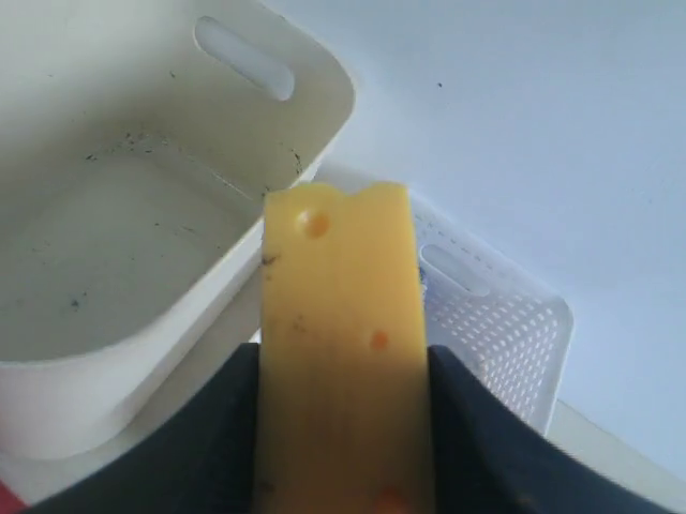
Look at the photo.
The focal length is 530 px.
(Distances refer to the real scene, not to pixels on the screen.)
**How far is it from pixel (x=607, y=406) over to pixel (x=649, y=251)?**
5.6 inches

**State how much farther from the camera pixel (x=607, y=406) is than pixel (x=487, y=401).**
11.4 inches

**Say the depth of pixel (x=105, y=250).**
13.3 inches

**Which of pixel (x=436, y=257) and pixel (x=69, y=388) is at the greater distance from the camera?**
pixel (x=436, y=257)

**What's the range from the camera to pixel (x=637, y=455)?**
15.5 inches

